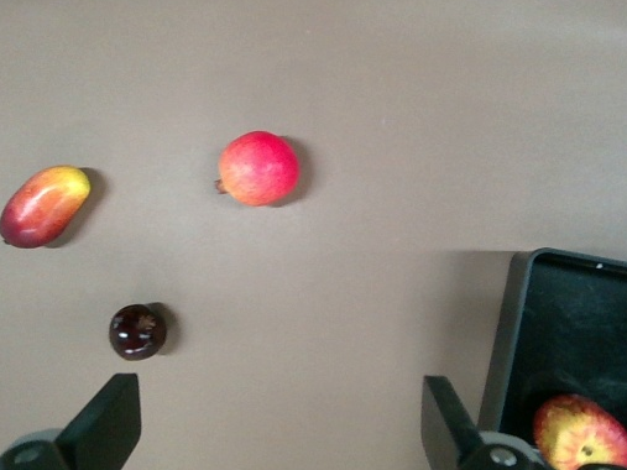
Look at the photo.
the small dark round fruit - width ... 2.3 inches
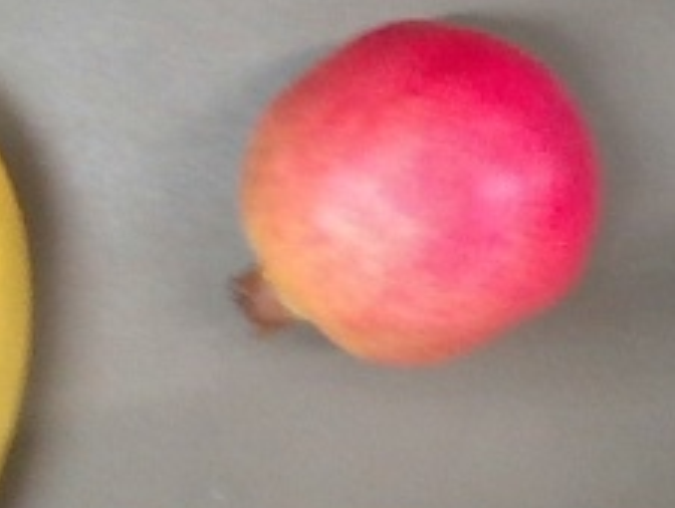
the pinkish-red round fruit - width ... 3.0 inches
